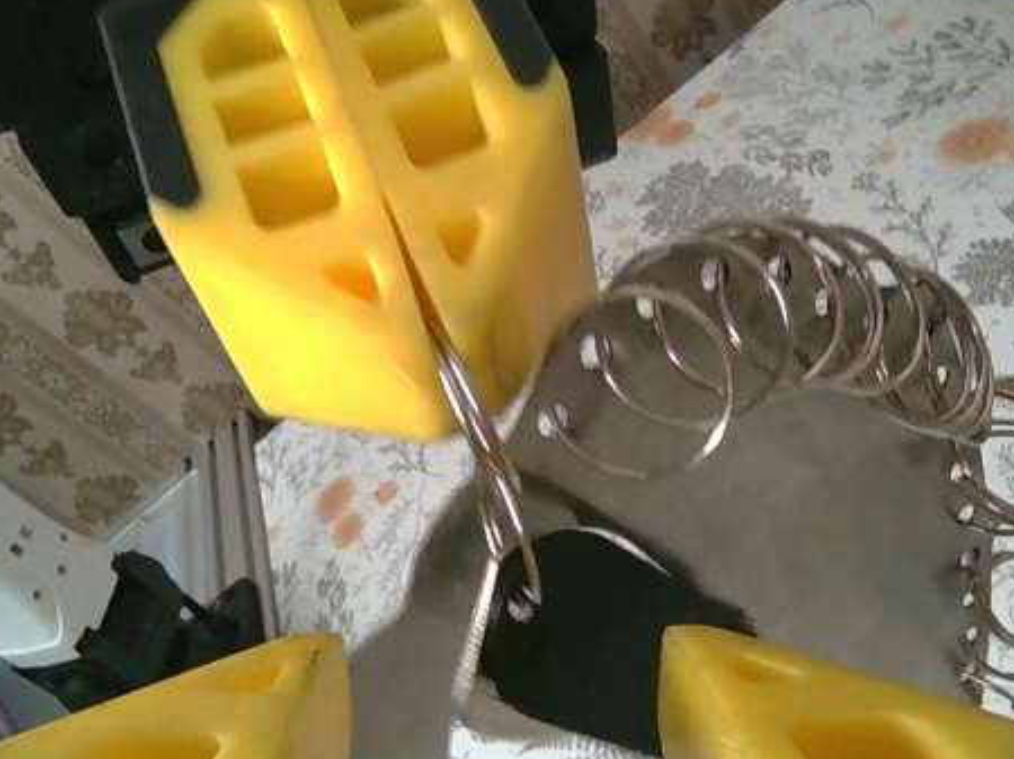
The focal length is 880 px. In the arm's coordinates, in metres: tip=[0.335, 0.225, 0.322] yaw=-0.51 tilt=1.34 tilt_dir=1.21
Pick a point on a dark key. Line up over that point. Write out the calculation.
Dark key: at (593, 694)
Spot straight below the gripper: (504, 670)
Offset right in the picture ≈ 0.001 m
Offset up in the picture ≈ 0.004 m
Picture right, in the arm's axes = (cos(yaw), sin(yaw)) = (cos(-0.51), sin(-0.51)) = (0.873, -0.488)
Picture up, in the arm's axes = (-sin(yaw), cos(yaw)) = (0.488, 0.873)
Move = offset right × picture right + offset up × picture up = 0.001 × (0.873, -0.488) + 0.004 × (0.488, 0.873) = (0.003, 0.003) m
Target = tip + move = (0.335, 0.225) + (0.003, 0.003) = (0.338, 0.228) m
Distance to move = √(0.003² + 0.003²) = 0.004 m
Lined up before moving (within 0.02 m)? 0.004 < 0.02, so yes
